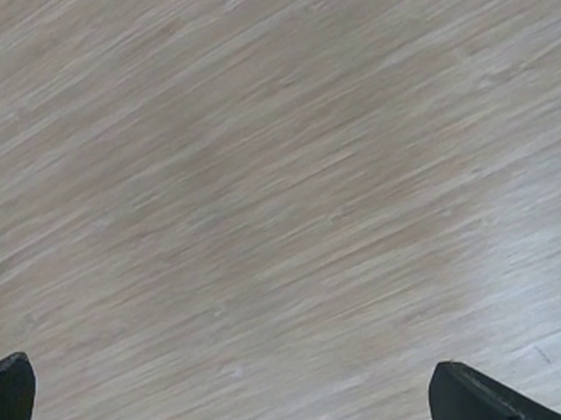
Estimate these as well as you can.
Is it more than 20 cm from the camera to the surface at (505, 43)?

yes

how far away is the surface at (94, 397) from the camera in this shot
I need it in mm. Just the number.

364

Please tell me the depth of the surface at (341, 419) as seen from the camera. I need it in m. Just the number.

0.334

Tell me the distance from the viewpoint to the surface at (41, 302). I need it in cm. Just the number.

36.7

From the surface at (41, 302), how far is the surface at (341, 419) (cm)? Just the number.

17.9

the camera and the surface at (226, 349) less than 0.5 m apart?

yes

